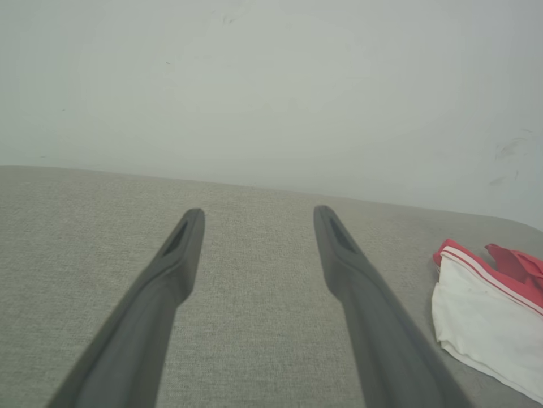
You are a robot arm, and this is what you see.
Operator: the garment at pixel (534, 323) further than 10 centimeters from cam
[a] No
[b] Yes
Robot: [b] Yes
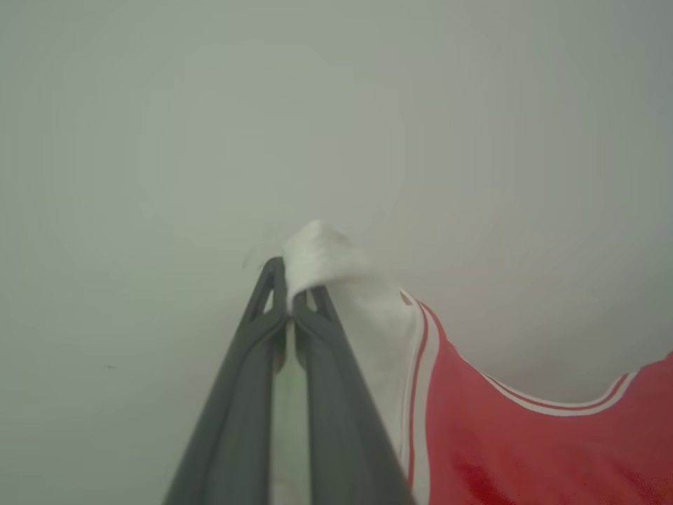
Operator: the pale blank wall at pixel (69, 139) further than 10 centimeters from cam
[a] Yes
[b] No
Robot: [a] Yes
